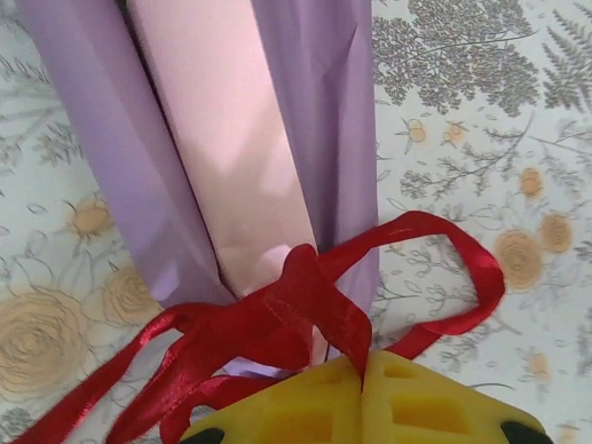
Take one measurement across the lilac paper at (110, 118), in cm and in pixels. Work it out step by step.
Real span ≈ 2.9 cm
Endpoints: (77, 133), (155, 98)
Span in the image = √((155 − 77)² + (133 − 98)²) = 85 px
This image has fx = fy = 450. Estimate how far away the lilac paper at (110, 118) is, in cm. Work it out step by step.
Depth = focal length × real span / span in the image = 450 × 2.9 / 85 = 15.4 cm
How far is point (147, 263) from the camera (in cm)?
15.6
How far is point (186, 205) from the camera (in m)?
0.153
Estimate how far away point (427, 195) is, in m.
0.268
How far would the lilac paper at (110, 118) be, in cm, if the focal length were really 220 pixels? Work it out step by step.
Depth = focal length × real span / span in the image = 220 × 2.9 / 85 = 7.5 cm
